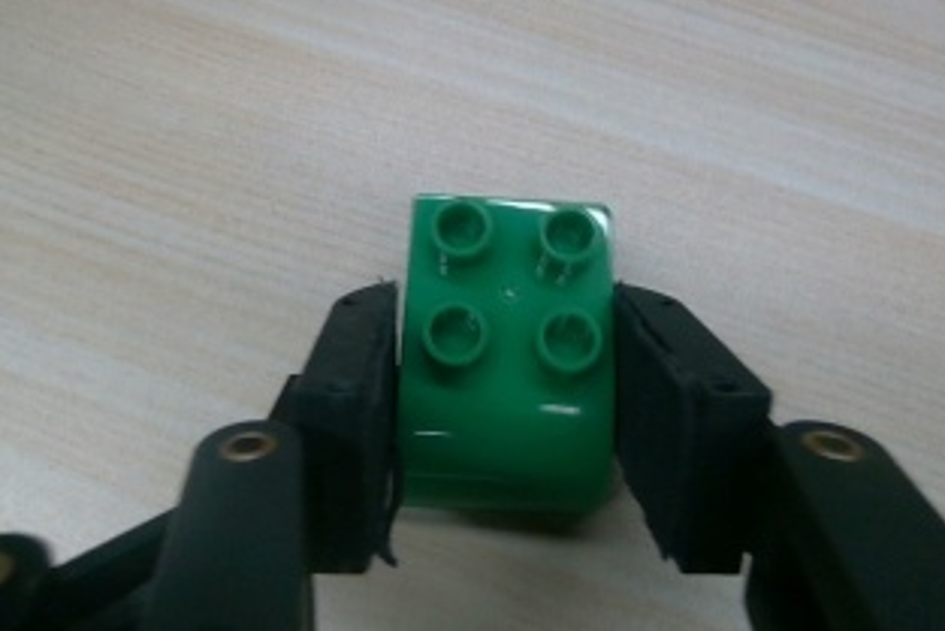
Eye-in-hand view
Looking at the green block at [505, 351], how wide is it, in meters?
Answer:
approximately 0.029m
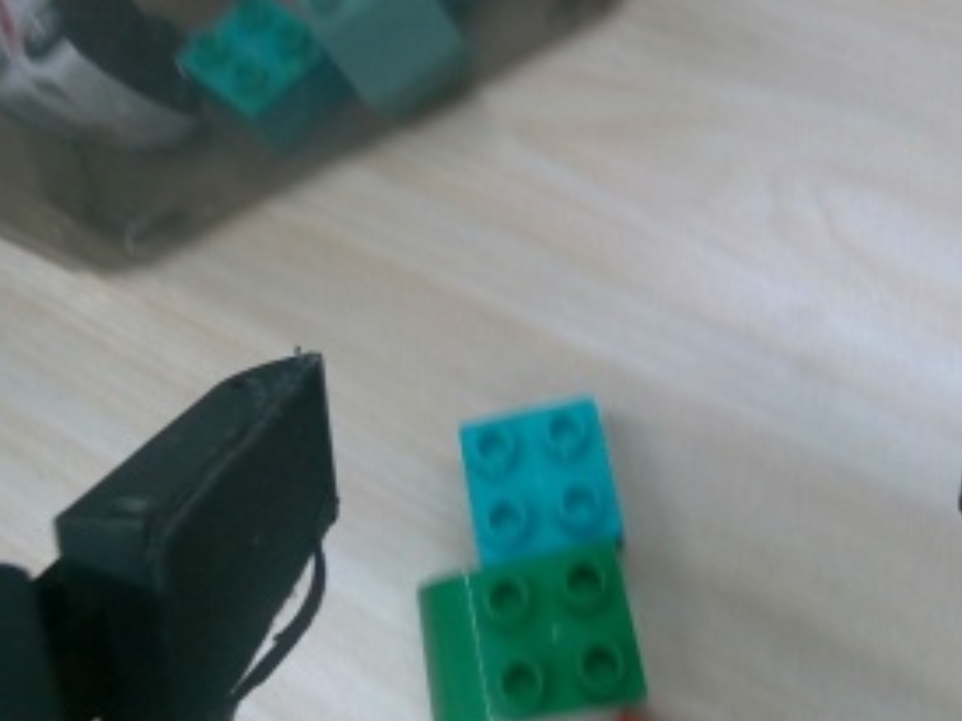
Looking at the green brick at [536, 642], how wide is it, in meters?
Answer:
approximately 0.030m
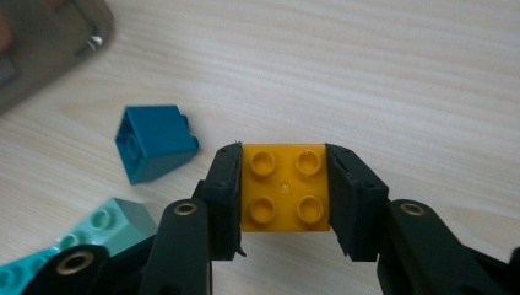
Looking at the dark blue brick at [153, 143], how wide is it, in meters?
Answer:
approximately 0.042m
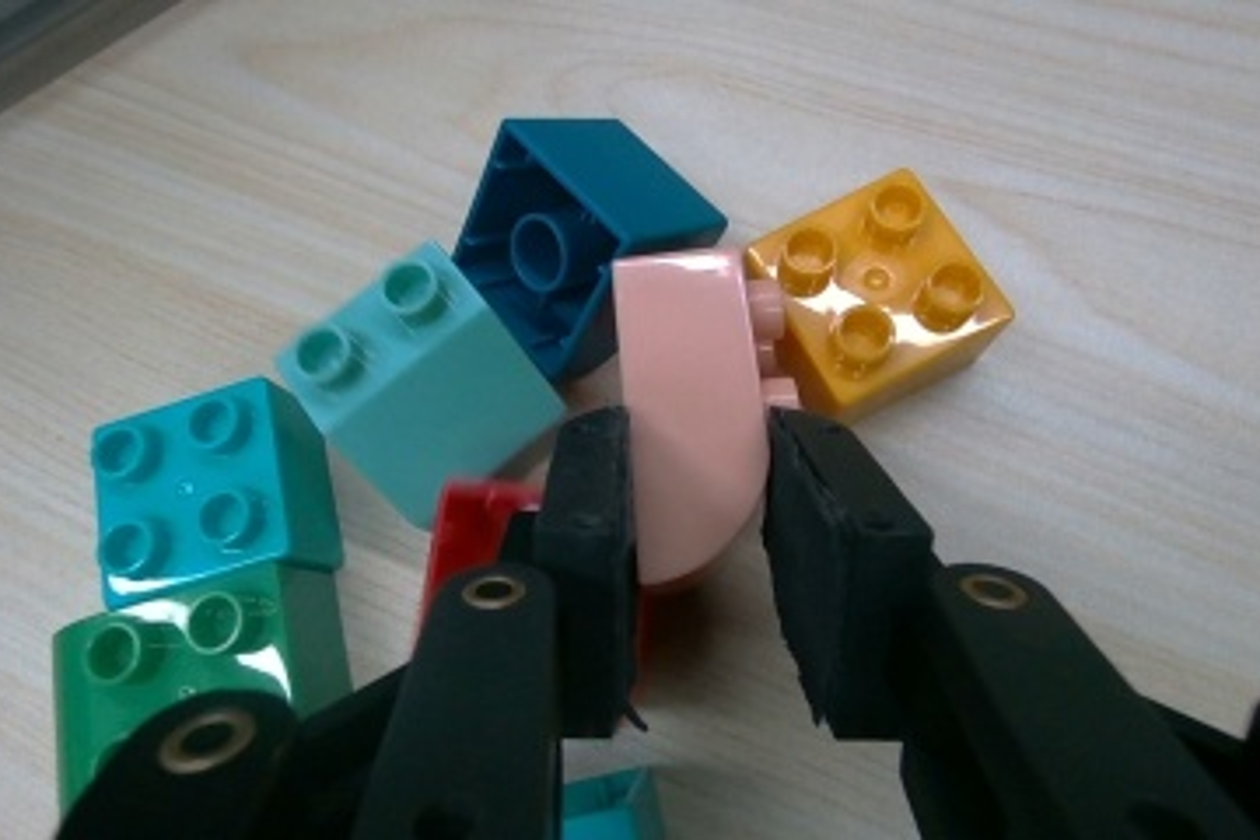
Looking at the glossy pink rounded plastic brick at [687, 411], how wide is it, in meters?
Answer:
approximately 0.021m
